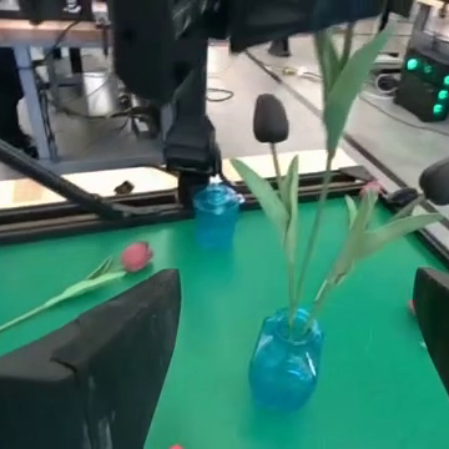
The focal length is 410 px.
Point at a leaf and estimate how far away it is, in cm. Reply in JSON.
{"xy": [260, 186], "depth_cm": 35.2}
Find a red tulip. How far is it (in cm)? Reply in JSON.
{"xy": [137, 253], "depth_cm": 59.0}
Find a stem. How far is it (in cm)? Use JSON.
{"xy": [43, 307], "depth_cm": 53.3}
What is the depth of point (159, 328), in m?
0.089
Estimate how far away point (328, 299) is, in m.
0.594
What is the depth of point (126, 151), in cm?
233.6
